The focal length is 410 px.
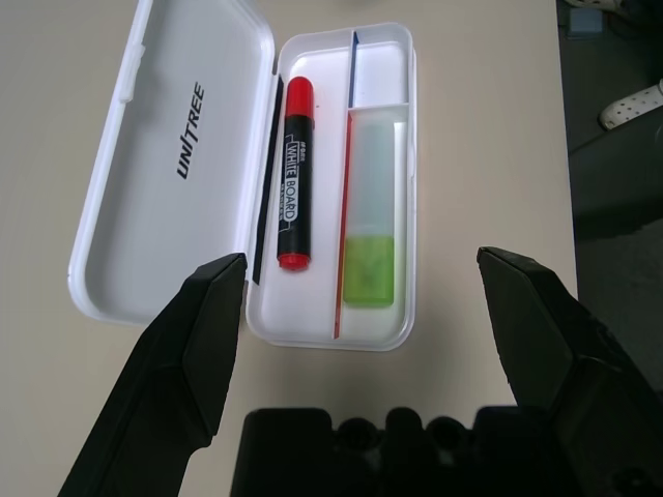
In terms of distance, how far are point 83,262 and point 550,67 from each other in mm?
257

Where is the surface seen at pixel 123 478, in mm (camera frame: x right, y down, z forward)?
(-33, 37, 64)

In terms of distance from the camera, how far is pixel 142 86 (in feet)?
0.579

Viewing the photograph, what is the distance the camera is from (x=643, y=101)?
882 mm

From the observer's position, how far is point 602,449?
72mm

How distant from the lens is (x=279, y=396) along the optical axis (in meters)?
0.206

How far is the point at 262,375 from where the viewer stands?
0.211 m

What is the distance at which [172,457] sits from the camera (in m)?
0.080

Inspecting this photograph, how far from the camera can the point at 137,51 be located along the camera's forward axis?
0.555ft

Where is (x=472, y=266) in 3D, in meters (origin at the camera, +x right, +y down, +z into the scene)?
(0.072, 0.010, 0.207)

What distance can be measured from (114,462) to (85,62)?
34.0 cm

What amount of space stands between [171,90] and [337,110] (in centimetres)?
10.0

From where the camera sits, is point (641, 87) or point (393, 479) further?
point (641, 87)

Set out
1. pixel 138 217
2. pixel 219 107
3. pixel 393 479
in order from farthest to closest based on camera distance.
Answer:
pixel 219 107
pixel 138 217
pixel 393 479

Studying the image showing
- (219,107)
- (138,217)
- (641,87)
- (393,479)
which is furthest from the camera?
(641,87)

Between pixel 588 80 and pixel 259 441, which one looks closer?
pixel 259 441

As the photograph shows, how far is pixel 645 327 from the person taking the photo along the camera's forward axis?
79.5 centimetres

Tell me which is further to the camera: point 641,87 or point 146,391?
point 641,87

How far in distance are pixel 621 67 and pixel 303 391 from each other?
45.68 inches

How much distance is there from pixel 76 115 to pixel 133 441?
30.1 centimetres

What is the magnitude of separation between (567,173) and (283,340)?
17.1 centimetres

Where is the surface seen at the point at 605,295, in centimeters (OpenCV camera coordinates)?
(56.2, 9.9, 82.9)

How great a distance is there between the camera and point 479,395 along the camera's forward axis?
0.187m
